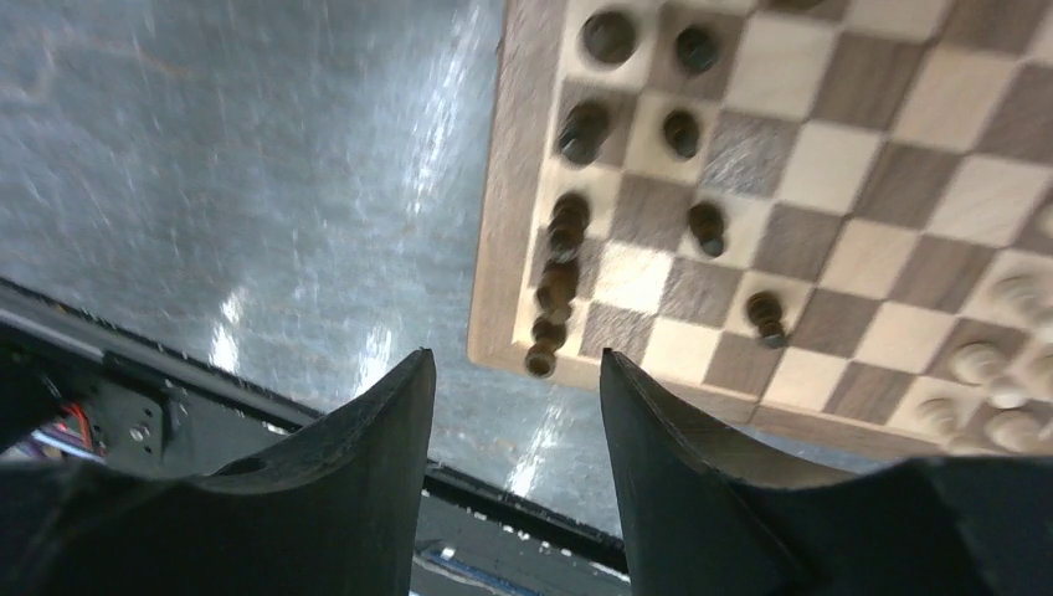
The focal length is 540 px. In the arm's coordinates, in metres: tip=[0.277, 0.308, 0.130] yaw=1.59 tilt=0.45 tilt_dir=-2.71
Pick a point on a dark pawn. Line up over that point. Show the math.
Dark pawn: pixel (761, 304)
Going straight down, the gripper lands at: (566, 222)
Error right in the picture ≈ 0.086 m
Error up in the picture ≈ -0.020 m
Picture right, in the arm's axes = (cos(yaw), sin(yaw)) = (cos(1.59), sin(1.59)) = (-0.019, 1.000)
Picture up, in the arm's axes = (-sin(yaw), cos(yaw)) = (-1.000, -0.019)
Move = error right · picture right + error up · picture up = 0.086 · (-0.019, 1.000) + (-0.020) · (-1.000, -0.019) = (0.018, 0.086) m
New position = tip + move = (0.277, 0.308) + (0.018, 0.086) = (0.295, 0.394) m
Distance to move = √(0.018² + 0.086²) = 0.088 m
Already lined up (within 0.02 m)? 0.088 ≥ 0.02, so no
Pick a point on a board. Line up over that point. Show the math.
Board: pixel (868, 104)
Going straight down, the gripper lands at: (566, 222)
Error right in the picture ≈ 0.108 m
Error up in the picture ≈ 0.059 m
Picture right, in the arm's axes = (cos(yaw), sin(yaw)) = (cos(1.59), sin(1.59)) = (-0.019, 1.000)
Picture up, in the arm's axes = (-sin(yaw), cos(yaw)) = (-1.000, -0.019)
Move = error right · picture right + error up · picture up = 0.108 · (-0.019, 1.000) + 0.059 · (-1.000, -0.019) = (-0.061, 0.107) m
New position = tip + move = (0.277, 0.308) + (-0.061, 0.107) = (0.216, 0.415) m
Distance to move = √((-0.061)² + 0.107²) = 0.123 m
Already lined up (within 0.02 m)? 0.123 ≥ 0.02, so no
